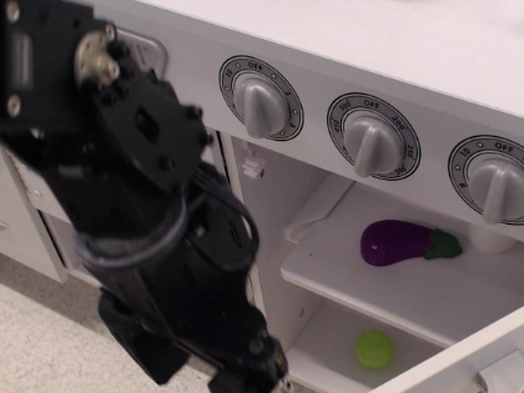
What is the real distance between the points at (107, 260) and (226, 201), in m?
0.048
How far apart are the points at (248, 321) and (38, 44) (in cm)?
12.8
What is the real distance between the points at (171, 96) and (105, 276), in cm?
9.3
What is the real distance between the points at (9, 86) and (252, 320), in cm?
12.7
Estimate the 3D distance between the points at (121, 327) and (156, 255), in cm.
7.7
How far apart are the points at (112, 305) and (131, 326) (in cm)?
1.2
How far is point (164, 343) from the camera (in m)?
0.336
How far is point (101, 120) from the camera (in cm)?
20.6
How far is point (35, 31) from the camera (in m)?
0.184
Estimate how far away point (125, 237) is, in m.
0.247
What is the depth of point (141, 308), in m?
0.281
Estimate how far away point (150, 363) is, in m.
0.334
